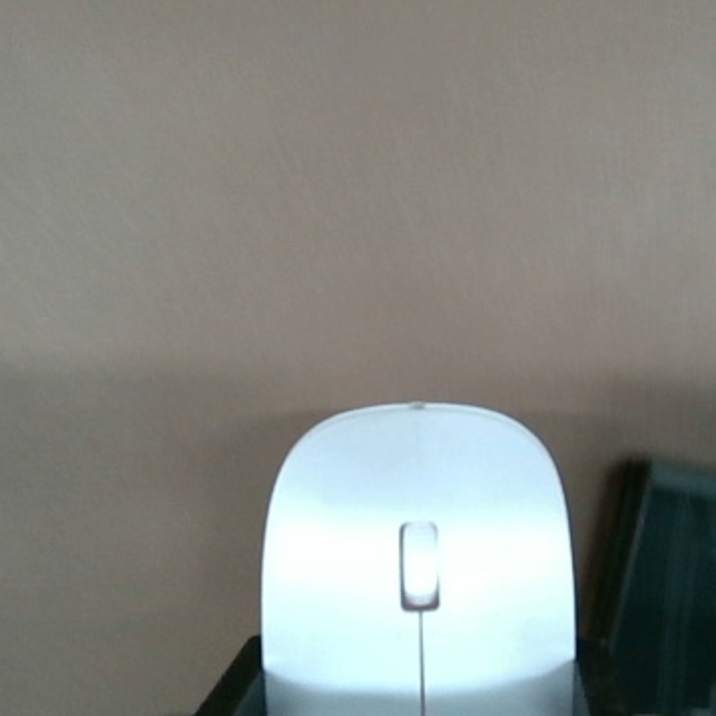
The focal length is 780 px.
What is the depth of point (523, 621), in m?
0.138
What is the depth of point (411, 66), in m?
0.174
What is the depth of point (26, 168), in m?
0.168
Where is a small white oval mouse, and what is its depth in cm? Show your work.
Location: (417, 583)
Opposite edges: (264, 647), (573, 647)
Size in pixels = 573 − 264 = 309 px
Real size ≈ 5.5 cm
Depth = focal length × real size ÷ size in pixels = 780 × 5.5 ÷ 309 = 13.9 cm
